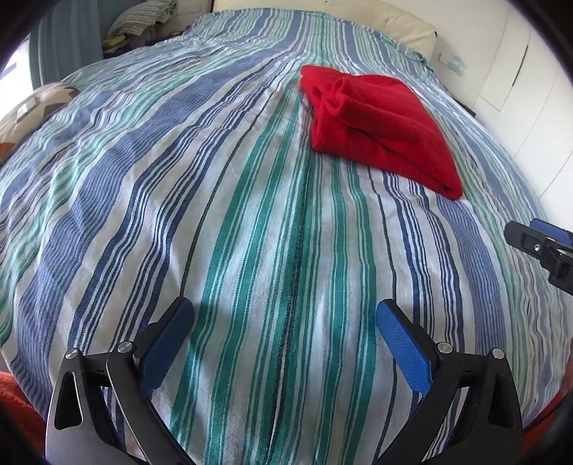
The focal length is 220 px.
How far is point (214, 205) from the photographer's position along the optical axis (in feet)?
0.43

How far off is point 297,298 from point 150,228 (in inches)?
3.71

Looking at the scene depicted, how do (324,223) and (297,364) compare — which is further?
(324,223)

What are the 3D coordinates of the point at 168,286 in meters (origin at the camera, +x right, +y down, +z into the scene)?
(-0.059, 0.025, 0.101)

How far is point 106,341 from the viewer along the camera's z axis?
0.250ft

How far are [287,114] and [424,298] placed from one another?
21.3cm

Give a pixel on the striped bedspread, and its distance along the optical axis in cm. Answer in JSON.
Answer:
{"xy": [250, 233], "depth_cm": 12.5}

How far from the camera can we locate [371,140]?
0.590ft

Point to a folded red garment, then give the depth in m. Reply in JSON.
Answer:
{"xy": [376, 121], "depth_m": 0.166}

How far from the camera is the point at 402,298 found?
0.11 meters

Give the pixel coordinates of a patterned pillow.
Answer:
(36, 107)

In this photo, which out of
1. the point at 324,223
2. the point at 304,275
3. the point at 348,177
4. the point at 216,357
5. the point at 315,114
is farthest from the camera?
the point at 315,114

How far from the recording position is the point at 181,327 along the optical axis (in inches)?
3.34

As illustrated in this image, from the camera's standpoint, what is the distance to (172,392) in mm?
73

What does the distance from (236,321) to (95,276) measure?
0.09 metres

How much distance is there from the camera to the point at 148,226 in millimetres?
116

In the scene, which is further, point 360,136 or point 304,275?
point 360,136

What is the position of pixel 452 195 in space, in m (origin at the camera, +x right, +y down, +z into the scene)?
(0.179, -0.045, 0.180)

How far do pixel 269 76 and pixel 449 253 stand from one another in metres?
0.36

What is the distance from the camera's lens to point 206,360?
0.279 feet
